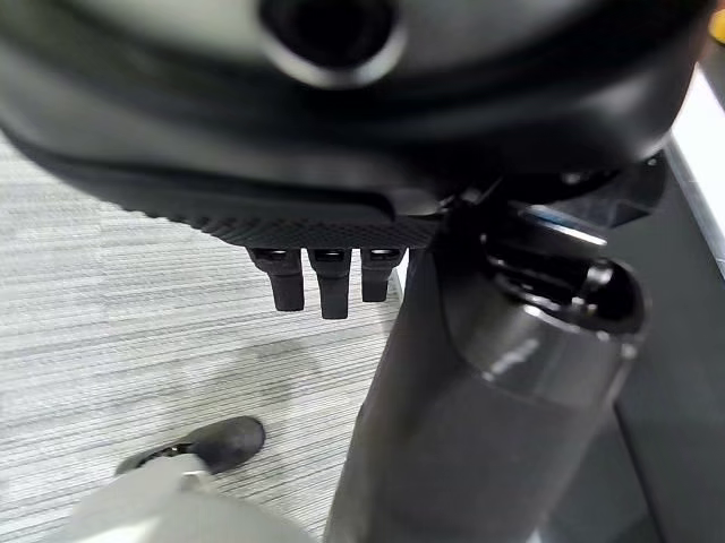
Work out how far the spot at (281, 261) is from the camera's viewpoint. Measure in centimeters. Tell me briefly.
Roughly 12.6 centimeters from the viewpoint.
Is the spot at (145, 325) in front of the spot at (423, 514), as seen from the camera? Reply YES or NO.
NO
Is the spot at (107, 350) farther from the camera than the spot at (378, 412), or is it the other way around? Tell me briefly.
the spot at (107, 350)
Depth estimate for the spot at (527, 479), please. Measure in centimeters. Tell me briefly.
7.2 centimeters, roughly.
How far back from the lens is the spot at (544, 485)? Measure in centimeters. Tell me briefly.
About 7.4 centimeters.
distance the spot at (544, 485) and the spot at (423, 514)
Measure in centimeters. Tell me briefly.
My estimate is 3.1 centimeters.
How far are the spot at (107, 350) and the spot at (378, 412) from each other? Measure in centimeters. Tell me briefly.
Looks like 52.7 centimeters.
